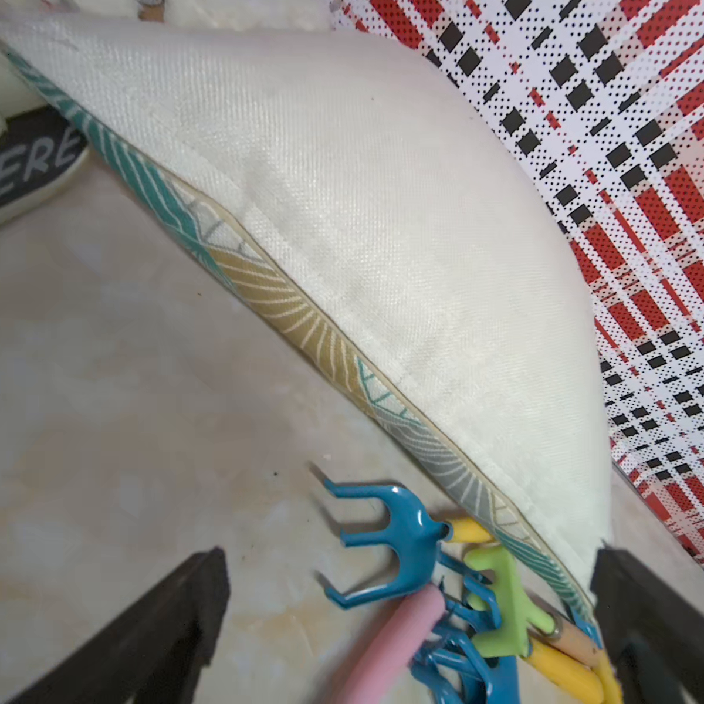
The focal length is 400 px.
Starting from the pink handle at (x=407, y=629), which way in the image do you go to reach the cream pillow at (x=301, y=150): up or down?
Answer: up
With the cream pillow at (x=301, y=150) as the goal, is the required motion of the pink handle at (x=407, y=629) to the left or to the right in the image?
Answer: left
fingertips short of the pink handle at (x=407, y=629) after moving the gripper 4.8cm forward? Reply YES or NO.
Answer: YES
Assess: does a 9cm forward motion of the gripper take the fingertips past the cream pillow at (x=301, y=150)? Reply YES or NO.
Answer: NO
